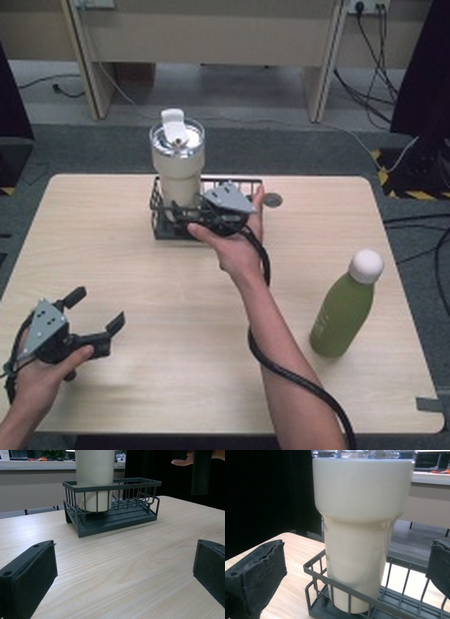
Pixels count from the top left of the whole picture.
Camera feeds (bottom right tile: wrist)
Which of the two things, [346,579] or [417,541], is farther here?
[417,541]

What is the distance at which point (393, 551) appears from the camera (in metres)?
1.56

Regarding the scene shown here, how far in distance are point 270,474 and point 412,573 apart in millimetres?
1230

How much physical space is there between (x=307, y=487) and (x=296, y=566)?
1.11m

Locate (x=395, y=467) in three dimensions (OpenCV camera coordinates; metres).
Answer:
(0.044, -0.051, 0.115)

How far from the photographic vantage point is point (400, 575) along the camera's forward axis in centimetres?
34.0

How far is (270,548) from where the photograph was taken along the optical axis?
0.08 metres

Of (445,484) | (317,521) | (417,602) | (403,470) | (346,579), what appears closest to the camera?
(403,470)

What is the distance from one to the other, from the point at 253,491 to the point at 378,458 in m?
1.20

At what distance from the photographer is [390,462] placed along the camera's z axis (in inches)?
4.45

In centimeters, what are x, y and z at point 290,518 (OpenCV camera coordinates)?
(-44.5, -15.1, 146.9)

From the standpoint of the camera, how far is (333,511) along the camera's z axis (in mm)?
138

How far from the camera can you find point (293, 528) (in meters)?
1.51

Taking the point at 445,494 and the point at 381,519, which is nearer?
the point at 381,519

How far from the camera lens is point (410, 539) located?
5.843 ft

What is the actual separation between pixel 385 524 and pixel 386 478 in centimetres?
4.3

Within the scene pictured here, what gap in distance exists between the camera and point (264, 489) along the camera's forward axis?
118.0cm

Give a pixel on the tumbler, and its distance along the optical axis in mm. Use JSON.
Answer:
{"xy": [358, 520], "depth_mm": 134}
